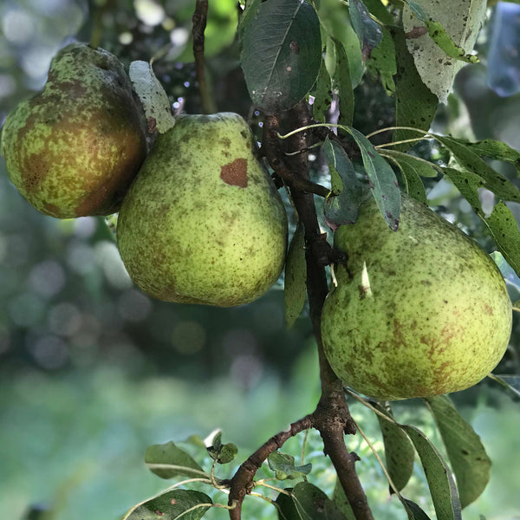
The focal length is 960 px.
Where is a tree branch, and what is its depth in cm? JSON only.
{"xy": [315, 289], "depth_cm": 44.7}
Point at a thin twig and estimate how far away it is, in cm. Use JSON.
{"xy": [256, 462], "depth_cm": 42.3}
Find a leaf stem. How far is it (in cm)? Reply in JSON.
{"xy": [399, 142], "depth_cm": 44.9}
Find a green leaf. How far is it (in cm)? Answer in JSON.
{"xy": [410, 94], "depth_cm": 45.8}
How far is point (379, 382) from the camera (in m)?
0.41
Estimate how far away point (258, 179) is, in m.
0.43
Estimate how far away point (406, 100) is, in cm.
45.9
